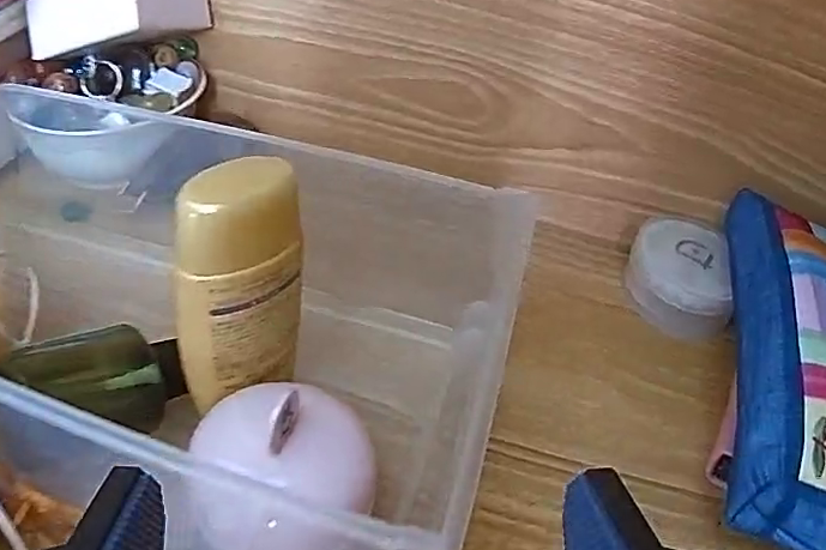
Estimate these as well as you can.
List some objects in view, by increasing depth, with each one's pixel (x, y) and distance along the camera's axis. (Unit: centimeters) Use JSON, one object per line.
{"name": "gold bottle", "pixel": [237, 242], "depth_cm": 21.3}
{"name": "small round clear container", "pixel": [677, 273], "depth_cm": 33.8}

